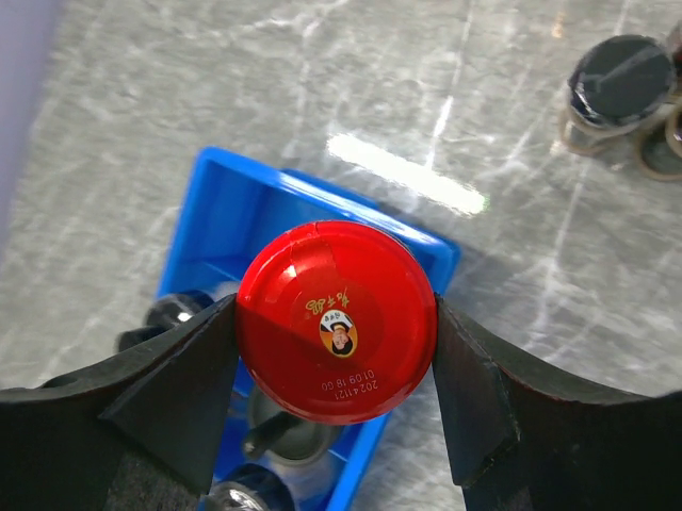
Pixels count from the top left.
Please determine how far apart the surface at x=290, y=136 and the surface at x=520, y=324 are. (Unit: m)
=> About 0.247m.
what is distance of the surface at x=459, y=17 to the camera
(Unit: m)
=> About 0.315m.
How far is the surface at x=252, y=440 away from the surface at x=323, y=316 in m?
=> About 0.130m.
